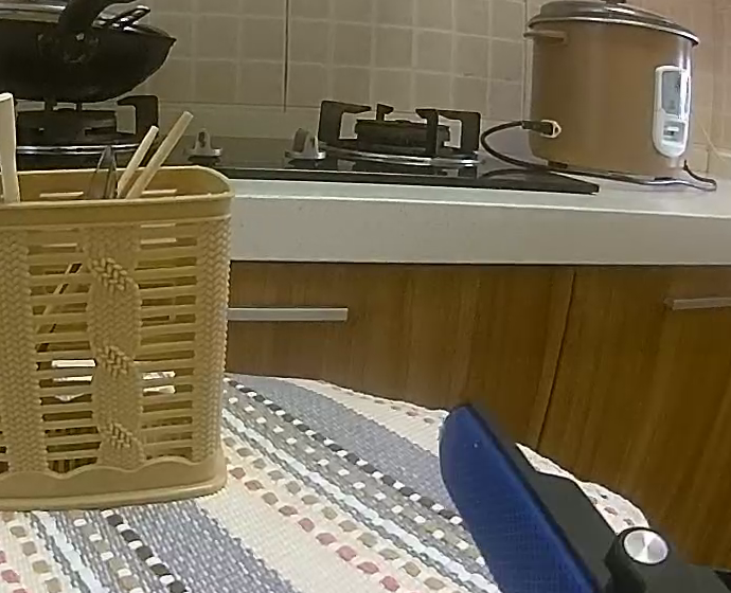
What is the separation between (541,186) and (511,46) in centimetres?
58.0

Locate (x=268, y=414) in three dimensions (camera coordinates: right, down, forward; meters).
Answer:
(-0.054, 0.069, 0.373)

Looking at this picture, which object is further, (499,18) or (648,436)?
(499,18)

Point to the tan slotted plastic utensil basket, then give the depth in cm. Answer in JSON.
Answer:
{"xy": [27, 324], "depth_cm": 23.2}

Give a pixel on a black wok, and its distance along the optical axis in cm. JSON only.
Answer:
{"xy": [53, 52], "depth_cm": 56.8}

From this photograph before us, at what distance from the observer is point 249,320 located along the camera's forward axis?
50.5 cm

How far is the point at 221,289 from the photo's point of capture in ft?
0.867

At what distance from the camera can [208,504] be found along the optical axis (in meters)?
0.288

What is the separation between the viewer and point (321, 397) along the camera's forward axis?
0.400 m

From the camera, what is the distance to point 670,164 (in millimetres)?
854

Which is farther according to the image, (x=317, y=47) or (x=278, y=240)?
(x=317, y=47)

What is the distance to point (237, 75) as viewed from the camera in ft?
3.273

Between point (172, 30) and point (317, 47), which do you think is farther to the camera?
point (317, 47)

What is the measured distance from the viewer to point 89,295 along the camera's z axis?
23.8cm

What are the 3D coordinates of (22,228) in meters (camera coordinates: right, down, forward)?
(-0.126, -0.024, 0.217)

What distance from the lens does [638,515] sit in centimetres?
32.4

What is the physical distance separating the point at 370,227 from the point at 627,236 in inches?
10.06

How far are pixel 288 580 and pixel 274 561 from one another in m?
0.013

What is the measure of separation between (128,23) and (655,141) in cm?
69.6

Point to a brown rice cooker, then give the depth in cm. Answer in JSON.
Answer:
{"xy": [608, 94], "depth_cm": 83.7}
